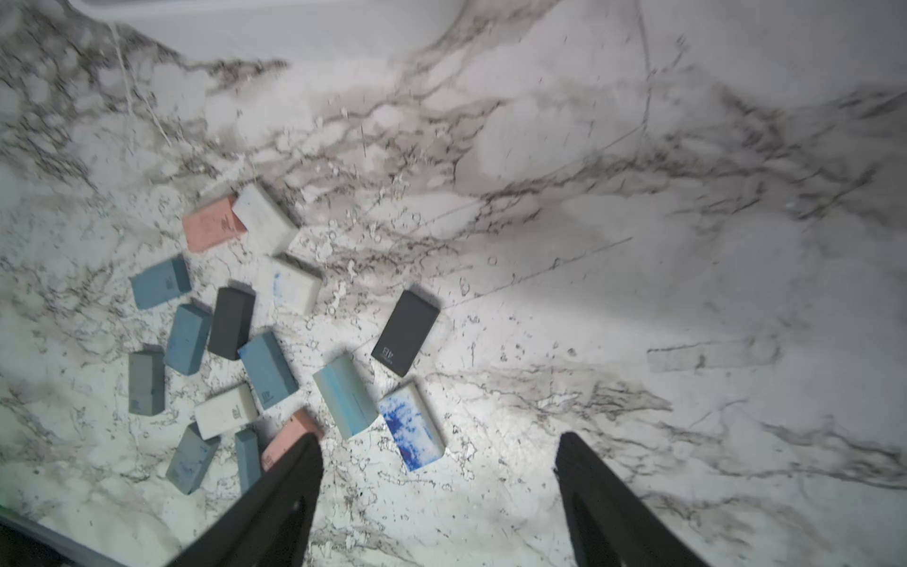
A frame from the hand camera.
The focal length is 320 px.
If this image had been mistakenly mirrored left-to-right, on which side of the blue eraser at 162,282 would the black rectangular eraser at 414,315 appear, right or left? left
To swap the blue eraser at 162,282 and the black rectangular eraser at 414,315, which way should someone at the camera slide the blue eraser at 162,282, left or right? right
